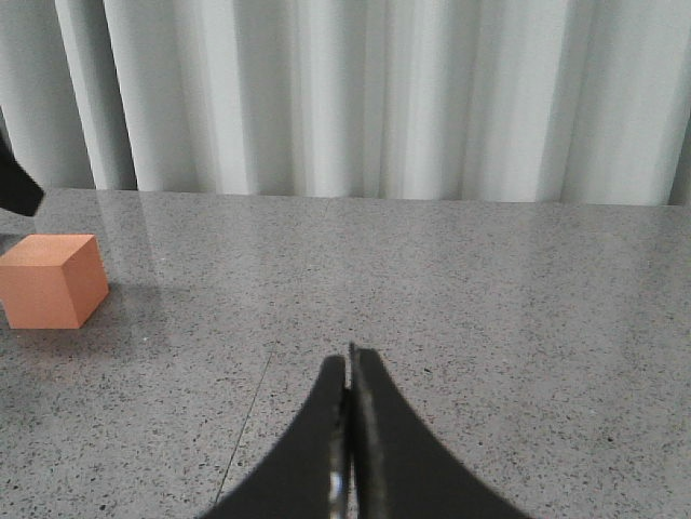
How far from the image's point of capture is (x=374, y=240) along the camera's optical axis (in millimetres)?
608

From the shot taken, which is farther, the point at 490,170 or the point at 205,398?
the point at 490,170

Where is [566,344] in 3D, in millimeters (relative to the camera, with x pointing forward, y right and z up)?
(431, 180, -78)

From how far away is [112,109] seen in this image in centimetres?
73.8

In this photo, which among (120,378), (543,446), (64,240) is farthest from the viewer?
(64,240)

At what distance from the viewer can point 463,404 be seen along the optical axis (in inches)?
14.59

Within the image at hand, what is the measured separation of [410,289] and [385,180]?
0.264 meters

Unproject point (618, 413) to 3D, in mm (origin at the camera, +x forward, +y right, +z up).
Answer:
(363, 187, -112)

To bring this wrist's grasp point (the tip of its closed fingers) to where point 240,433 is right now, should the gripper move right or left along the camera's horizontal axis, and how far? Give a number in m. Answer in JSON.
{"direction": "left", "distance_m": 0.070}

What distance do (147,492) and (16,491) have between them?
77mm

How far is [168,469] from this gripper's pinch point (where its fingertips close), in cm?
25.6

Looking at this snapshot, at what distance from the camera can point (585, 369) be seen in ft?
1.323

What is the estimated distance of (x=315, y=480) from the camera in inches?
2.72

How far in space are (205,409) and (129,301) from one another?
175 mm

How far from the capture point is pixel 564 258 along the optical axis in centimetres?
56.3

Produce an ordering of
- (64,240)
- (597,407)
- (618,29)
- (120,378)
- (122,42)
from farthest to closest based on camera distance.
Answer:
(122,42)
(618,29)
(64,240)
(120,378)
(597,407)

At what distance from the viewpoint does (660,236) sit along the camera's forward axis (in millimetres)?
610

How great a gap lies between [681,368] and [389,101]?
445 millimetres

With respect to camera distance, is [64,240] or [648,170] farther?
[648,170]

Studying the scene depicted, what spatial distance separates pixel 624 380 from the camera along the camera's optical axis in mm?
393

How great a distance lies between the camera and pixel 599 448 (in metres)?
0.336

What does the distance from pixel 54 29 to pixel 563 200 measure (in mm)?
721

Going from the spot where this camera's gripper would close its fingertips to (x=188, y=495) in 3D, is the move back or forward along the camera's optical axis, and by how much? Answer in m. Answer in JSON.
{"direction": "forward", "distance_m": 0.192}

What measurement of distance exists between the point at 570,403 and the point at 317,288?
0.789ft

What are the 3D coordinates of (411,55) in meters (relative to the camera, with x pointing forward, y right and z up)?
(0.650, 0.085, 0.233)

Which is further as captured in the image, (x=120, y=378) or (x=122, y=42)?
(x=122, y=42)

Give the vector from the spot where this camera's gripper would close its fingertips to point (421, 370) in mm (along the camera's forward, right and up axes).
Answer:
(287, 57, -62)
